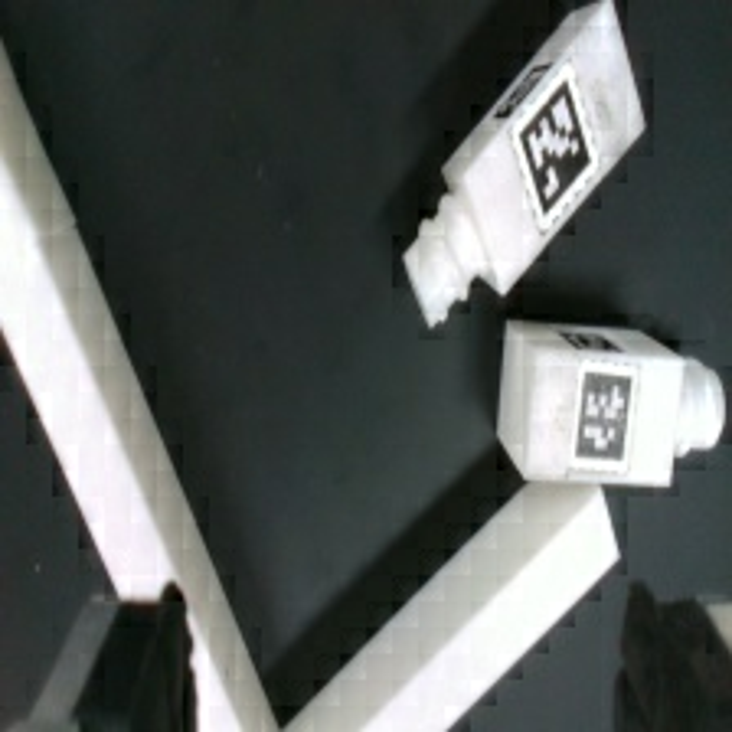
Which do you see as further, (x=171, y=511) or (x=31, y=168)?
(x=171, y=511)

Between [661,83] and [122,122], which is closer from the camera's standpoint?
[122,122]

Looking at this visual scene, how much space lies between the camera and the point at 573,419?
203 millimetres

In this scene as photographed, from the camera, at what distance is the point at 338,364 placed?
21.8 centimetres

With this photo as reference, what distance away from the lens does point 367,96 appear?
20.5 cm

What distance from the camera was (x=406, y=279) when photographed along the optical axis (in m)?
0.22

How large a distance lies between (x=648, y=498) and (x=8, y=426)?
0.918ft

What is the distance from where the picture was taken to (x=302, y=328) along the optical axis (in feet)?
0.70

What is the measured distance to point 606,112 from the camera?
18.8 cm

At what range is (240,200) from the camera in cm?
20.4

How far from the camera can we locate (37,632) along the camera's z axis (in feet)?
0.72

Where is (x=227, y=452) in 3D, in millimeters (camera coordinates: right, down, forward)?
(-61, 22, 218)

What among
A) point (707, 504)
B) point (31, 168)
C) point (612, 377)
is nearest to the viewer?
point (31, 168)

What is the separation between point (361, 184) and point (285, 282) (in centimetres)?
3.8

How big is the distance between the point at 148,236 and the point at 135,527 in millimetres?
63

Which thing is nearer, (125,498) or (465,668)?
(125,498)

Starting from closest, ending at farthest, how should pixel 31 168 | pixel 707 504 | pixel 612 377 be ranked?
pixel 31 168, pixel 612 377, pixel 707 504

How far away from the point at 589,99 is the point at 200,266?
0.15 metres

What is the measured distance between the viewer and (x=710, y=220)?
0.23 m

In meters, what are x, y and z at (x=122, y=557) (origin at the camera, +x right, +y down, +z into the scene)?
(-0.090, 0.040, 0.188)

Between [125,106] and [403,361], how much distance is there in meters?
0.12

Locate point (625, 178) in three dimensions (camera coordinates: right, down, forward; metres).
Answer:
(0.110, -0.044, 0.223)

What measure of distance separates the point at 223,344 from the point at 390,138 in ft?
0.27
